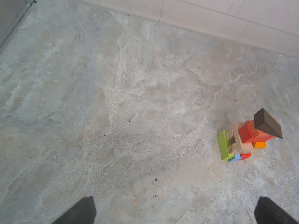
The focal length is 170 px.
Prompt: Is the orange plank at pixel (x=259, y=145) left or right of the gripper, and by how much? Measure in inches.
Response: Right 7.2 in

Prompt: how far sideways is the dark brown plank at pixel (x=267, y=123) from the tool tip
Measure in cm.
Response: Right 17.1 cm

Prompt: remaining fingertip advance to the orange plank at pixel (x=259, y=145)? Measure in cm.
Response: 22.7 cm

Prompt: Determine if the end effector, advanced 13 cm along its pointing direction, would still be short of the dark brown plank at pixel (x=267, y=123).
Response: Yes

